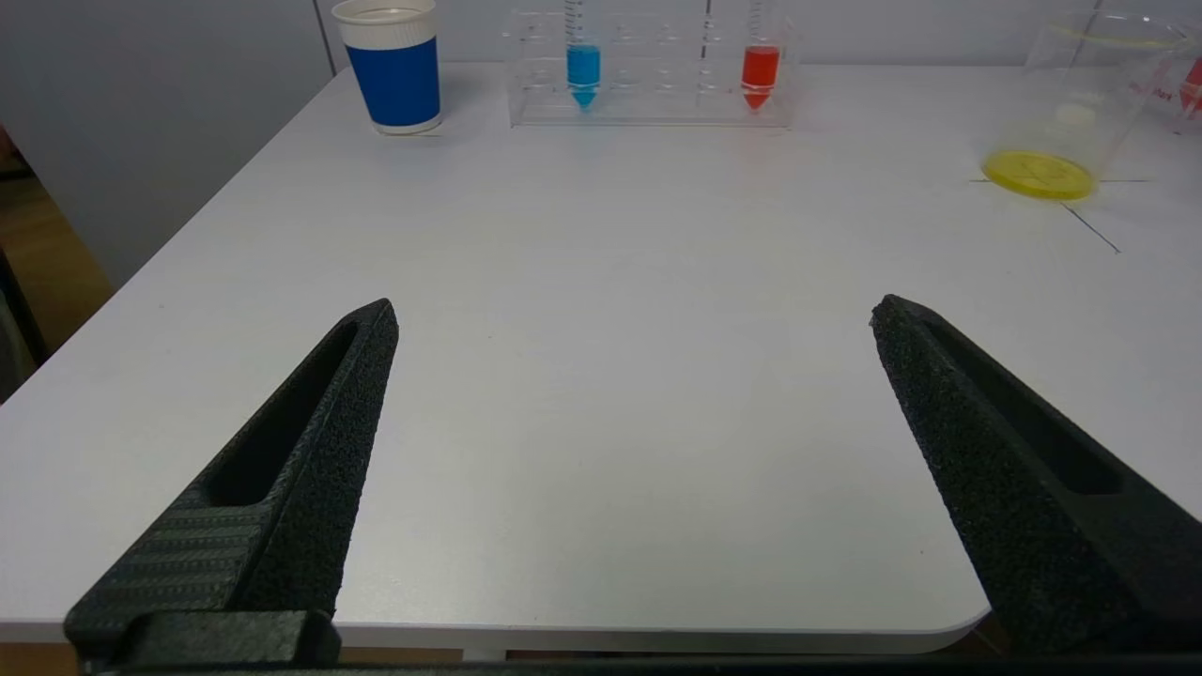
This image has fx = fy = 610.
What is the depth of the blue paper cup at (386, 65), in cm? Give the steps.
True size ≈ 6.3 cm
Endpoints: (354, 68), (436, 63)
Size in pixels = √((436 - 354)² + (68 - 63)²) = 82 px
Depth = focal length × true size / size in pixels = 610 × 6.3 / 82 = 46.9 cm
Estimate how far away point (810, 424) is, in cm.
27.1
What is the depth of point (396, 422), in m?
0.275
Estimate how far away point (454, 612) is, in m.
0.210
